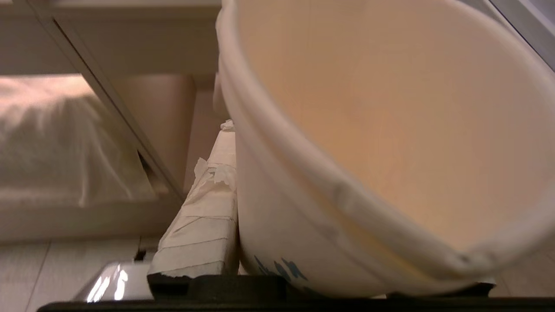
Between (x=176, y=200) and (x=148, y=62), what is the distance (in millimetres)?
464

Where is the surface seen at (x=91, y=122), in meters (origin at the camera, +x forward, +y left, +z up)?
(0.592, 0.397, 0.075)

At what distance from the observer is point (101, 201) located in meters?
0.702

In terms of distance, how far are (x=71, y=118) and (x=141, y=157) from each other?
0.166 m

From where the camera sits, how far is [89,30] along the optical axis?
307mm

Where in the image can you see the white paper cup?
[390,130]

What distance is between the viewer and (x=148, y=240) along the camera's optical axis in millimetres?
1023

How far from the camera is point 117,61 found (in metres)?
0.350

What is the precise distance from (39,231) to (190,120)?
2.088ft

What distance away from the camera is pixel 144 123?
50.2 centimetres

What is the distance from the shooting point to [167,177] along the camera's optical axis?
2.082 feet

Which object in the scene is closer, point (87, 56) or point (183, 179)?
point (87, 56)

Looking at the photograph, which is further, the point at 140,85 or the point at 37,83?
the point at 37,83

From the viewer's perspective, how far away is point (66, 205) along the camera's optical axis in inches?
28.09

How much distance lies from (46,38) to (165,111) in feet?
0.929

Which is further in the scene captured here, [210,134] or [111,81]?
[210,134]

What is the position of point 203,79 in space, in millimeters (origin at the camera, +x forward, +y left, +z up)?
(832, 223, 233)

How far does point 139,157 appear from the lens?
691 millimetres
